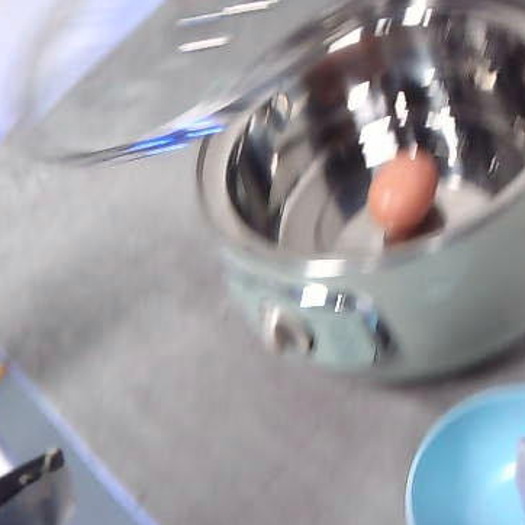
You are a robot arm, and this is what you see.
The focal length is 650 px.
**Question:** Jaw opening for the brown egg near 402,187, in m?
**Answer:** ~0.042m

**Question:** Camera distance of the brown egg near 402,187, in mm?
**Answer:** ~418mm

